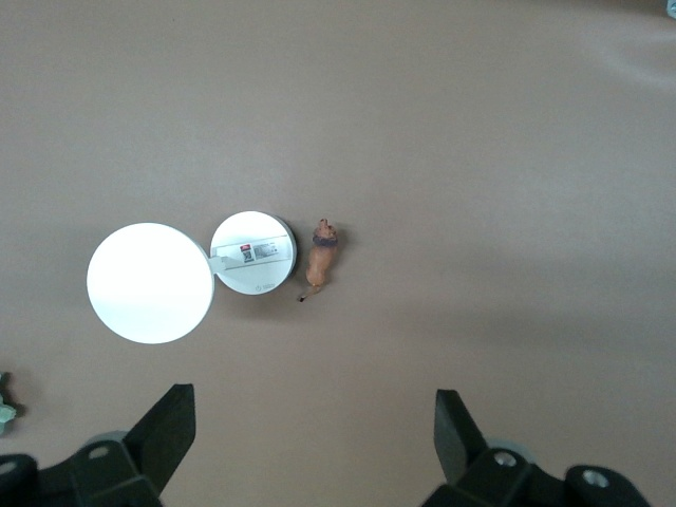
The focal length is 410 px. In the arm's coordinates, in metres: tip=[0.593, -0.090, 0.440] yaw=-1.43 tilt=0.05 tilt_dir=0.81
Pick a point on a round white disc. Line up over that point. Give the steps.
Round white disc: at (149, 275)
Spot straight below the gripper: (344, 285)
Offset right in the image ≈ -0.178 m
Offset up in the image ≈ 0.038 m
Image right, in the arm's axes = (cos(yaw), sin(yaw)) = (cos(-1.43), sin(-1.43)) = (0.140, -0.990)
Image up, in the arm's axes = (-sin(yaw), cos(yaw)) = (0.990, 0.140)
Move = offset right × image right + offset up × image up = -0.178 × (0.140, -0.990) + 0.038 × (0.990, 0.140) = (0.013, 0.182) m
Target = tip + move = (0.593, -0.090) + (0.013, 0.182) = (0.606, 0.092) m
Length of the move = √(0.013² + 0.182²) = 0.182 m
Lined up to begin with (within 0.02 m)? 0.182 ≥ 0.02, so no
